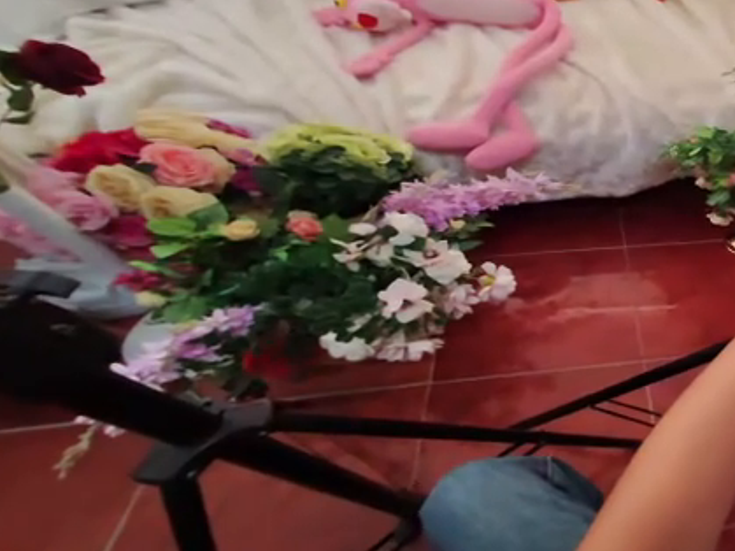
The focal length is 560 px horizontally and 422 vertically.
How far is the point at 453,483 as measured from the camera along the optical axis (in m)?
0.608

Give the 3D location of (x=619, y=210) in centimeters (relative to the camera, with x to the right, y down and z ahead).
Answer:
(62.5, -24.4, 158.8)

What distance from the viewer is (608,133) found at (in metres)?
1.293

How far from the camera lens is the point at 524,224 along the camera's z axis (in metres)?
1.709

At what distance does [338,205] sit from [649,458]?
103.7 cm

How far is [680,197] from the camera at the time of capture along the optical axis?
1.497 meters

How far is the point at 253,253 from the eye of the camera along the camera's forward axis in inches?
52.19

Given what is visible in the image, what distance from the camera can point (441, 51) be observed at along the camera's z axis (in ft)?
5.363

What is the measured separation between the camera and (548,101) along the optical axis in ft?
4.469

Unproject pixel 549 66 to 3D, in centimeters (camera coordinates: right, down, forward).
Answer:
(36.6, -68.8, 139.7)

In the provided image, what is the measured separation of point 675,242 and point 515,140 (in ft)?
1.883

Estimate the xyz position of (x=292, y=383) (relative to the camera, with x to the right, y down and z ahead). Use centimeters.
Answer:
(-10.3, 22.7, 114.4)

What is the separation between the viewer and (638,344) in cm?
121.5

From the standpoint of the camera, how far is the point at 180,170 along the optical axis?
138.1 cm
